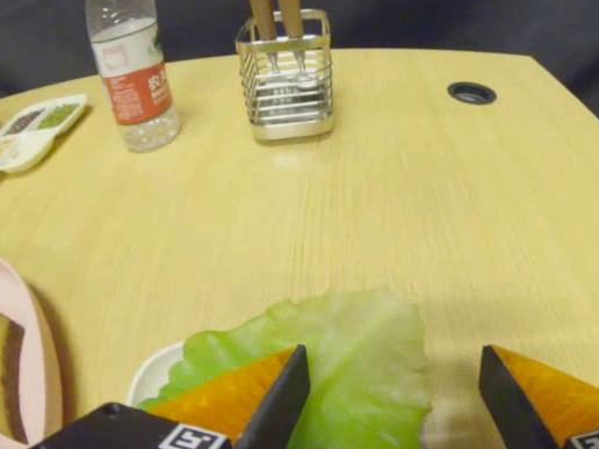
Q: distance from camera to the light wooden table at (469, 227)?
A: Depth: 9.5 in.
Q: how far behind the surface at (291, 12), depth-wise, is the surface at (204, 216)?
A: Estimated 2.7 in.
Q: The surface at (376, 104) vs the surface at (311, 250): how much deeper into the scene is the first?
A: Approximately 5.0 in.
